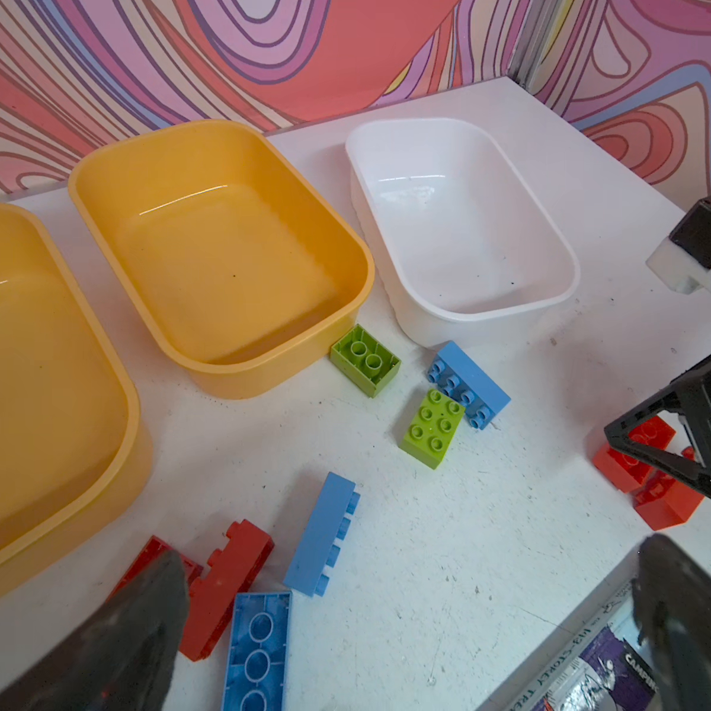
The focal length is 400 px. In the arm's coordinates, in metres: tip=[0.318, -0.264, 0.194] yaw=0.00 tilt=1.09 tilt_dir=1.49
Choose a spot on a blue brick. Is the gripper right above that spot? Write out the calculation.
Blue brick: pixel (338, 499)
Spot straight below the gripper: (332, 623)
Offset right in the image ≈ -0.002 m
Offset up in the image ≈ 0.060 m
Image right, in the arm's axes = (cos(yaw), sin(yaw)) = (cos(0.00), sin(0.00)) = (1.000, 0.000)
Image up, in the arm's axes = (-sin(yaw), cos(yaw)) = (0.000, 1.000)
Move = offset right × image right + offset up × image up = -0.002 × (1.000, 0.000) + 0.060 × (0.000, 1.000) = (-0.002, 0.060) m
Goal = tip + move = (0.318, -0.264) + (-0.002, 0.060) = (0.316, -0.204) m
Distance to move = √((-0.002)² + 0.060²) = 0.060 m
Lined up (within 0.02 m)? 0.060 ≥ 0.02, so no
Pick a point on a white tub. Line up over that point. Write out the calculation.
White tub: pixel (476, 260)
Spot straight below the gripper: (332, 623)
Offset right in the image ≈ 0.132 m
Offset up in the image ≈ 0.298 m
Image right, in the arm's axes = (cos(yaw), sin(yaw)) = (cos(0.00), sin(0.00)) = (1.000, 0.000)
Image up, in the arm's axes = (-sin(yaw), cos(yaw)) = (0.000, 1.000)
Move = offset right × image right + offset up × image up = 0.132 × (1.000, 0.000) + 0.298 × (0.000, 1.000) = (0.132, 0.298) m
Goal = tip + move = (0.318, -0.264) + (0.132, 0.298) = (0.450, 0.034) m
Distance to move = √(0.132² + 0.298²) = 0.326 m
Already lined up (within 0.02 m)? 0.326 ≥ 0.02, so no
